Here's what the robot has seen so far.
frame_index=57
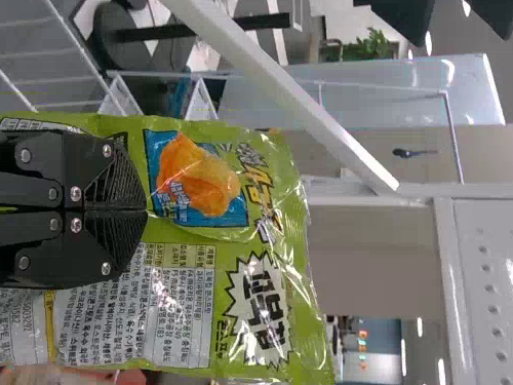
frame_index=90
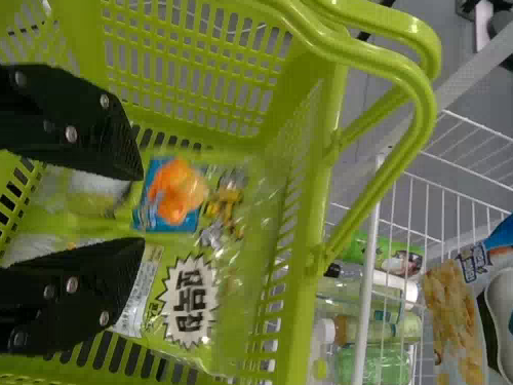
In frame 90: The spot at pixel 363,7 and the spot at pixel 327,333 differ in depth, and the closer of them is the spot at pixel 363,7.
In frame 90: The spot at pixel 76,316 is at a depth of 14.0 cm.
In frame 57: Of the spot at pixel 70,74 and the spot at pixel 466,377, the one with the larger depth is the spot at pixel 70,74.
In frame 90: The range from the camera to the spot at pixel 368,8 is 14.0 cm.
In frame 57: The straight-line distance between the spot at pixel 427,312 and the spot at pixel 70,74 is 197.1 cm.
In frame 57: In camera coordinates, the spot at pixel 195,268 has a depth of 16.5 cm.
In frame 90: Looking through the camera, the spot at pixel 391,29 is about 14.4 cm away.
